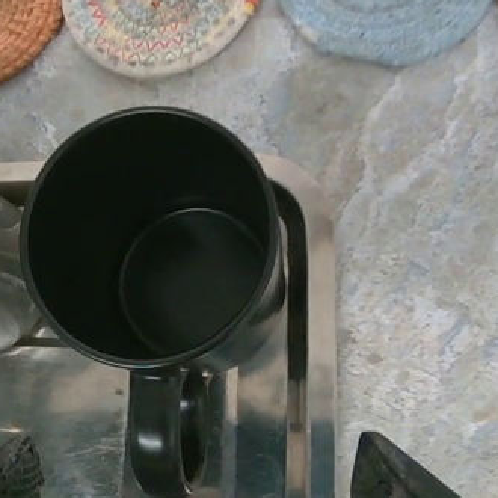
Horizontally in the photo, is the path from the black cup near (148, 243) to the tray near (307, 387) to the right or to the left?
Right
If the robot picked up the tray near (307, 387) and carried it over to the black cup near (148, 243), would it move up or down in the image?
Up
